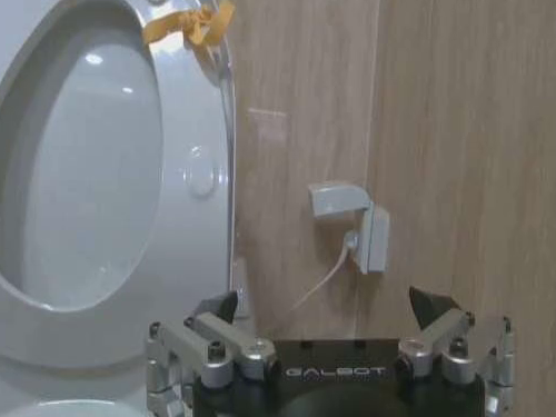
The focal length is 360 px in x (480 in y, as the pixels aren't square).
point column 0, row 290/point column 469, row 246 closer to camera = point column 0, row 290
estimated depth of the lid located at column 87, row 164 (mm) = 493
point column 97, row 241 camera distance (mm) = 485
